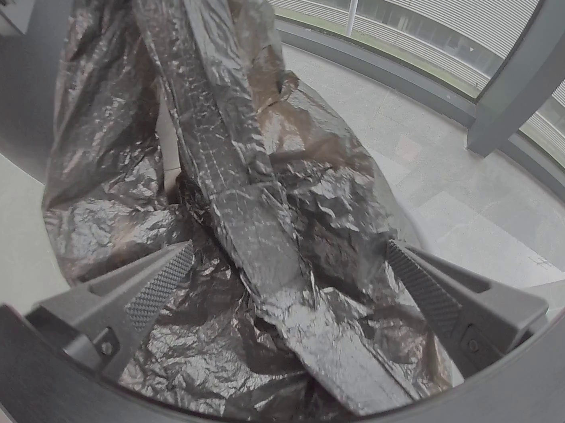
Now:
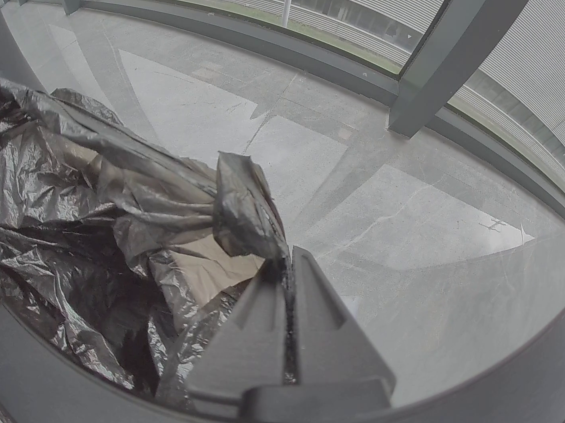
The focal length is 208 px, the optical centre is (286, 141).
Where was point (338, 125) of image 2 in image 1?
[426, 141]
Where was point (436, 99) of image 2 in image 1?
[510, 125]
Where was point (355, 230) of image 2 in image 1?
[439, 232]
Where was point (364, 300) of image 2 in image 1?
hidden
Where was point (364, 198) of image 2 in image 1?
[447, 206]
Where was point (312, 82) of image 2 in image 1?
[402, 101]
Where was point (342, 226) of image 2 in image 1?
[430, 227]
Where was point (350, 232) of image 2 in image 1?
[436, 232]
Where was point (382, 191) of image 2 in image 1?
[461, 202]
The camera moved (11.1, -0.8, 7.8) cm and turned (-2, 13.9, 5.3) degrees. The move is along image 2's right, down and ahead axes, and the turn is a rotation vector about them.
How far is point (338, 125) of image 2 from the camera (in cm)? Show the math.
In image 1: (426, 141)
Lens distortion: too large to triangulate
Depth: about 44.5 cm
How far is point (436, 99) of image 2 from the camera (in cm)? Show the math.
In image 1: (510, 125)
Lens distortion: too large to triangulate
Depth: about 35.8 cm
